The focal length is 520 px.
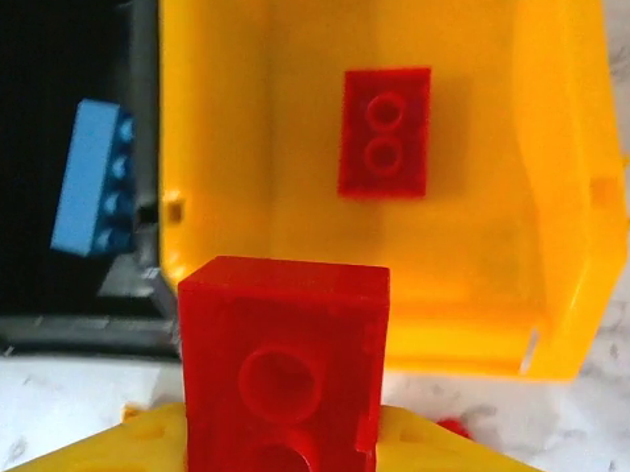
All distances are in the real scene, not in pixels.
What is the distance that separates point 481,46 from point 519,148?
1.96 inches

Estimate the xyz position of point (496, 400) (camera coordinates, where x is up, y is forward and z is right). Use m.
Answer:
(-0.064, 0.205, 0.070)

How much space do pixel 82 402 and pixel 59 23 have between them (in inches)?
7.57

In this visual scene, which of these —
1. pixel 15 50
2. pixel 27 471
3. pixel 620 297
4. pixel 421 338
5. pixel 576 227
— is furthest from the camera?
pixel 15 50

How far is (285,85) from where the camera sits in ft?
0.735

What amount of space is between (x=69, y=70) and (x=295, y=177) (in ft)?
0.440

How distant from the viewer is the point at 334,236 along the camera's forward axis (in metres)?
0.216

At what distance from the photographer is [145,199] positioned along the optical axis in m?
0.156

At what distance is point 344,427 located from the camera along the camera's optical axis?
77 mm

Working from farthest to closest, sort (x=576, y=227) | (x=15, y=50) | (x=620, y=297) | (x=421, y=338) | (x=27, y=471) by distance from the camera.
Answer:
(x=15, y=50), (x=620, y=297), (x=421, y=338), (x=576, y=227), (x=27, y=471)

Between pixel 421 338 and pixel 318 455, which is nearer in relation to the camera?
pixel 318 455

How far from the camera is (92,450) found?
0.235ft

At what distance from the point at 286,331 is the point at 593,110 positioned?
10.1cm

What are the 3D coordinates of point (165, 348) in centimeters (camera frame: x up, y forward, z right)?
(-4.4, 20.0, -5.9)

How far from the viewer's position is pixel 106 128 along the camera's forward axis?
21.0cm

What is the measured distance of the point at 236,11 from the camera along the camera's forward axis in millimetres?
190

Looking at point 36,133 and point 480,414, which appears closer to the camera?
point 480,414

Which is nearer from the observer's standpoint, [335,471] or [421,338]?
[335,471]

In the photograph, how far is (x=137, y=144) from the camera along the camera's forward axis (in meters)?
0.158

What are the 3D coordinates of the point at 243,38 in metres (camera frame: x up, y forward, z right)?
(0.075, 0.197, -0.028)

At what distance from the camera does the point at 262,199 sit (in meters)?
0.213

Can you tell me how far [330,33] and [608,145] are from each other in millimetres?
129
